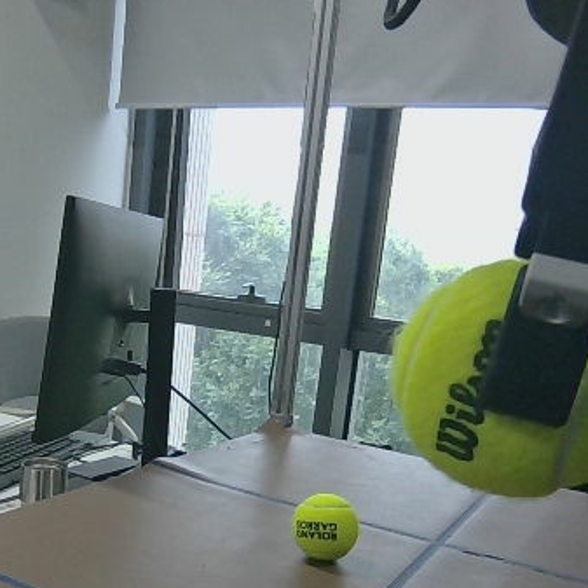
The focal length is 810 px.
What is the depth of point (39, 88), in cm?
252.5
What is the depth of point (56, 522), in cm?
86.2
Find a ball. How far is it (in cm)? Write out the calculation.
Pixel: (325, 522)
Endpoints: (326, 494), (326, 560)
Span in pixels = 560 - 494 = 66 px
True span ≈ 6.6 cm
Distance from the camera = focal length × true span / span in pixels = 810 × 6.6 / 66 = 81.0 cm
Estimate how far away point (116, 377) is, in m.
1.274
